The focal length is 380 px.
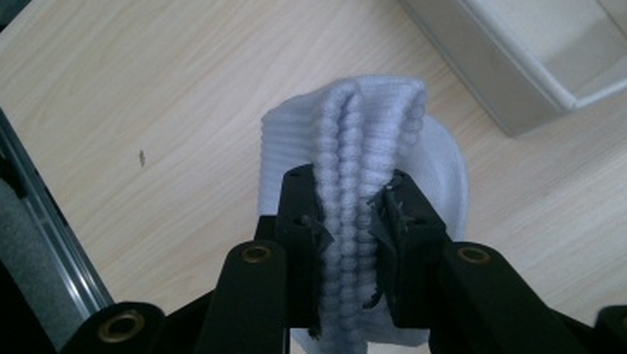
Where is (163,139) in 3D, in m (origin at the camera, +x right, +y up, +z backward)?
(-0.144, 0.036, -0.359)

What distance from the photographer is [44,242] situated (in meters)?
1.134

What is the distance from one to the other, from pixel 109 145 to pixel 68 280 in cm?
97.3

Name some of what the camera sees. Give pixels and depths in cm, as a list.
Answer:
- pale blue ribbed cloth (361, 133): 10.5 cm

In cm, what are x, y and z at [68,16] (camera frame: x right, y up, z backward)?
(-25.3, 16.6, -38.4)

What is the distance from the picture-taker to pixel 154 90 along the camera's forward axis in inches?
14.21

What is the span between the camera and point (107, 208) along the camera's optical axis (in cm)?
37.4

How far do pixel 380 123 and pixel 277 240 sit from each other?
0.046m

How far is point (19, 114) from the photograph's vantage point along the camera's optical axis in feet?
1.311

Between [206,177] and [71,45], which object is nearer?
[206,177]

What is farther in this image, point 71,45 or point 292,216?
point 71,45

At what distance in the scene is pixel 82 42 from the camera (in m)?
0.380

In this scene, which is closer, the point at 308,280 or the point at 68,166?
the point at 308,280

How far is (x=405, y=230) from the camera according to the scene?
0.078 metres

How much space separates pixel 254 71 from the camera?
0.338 meters

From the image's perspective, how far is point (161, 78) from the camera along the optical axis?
0.359m

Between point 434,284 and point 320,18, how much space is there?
0.965 ft

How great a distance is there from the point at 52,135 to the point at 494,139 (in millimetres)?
426
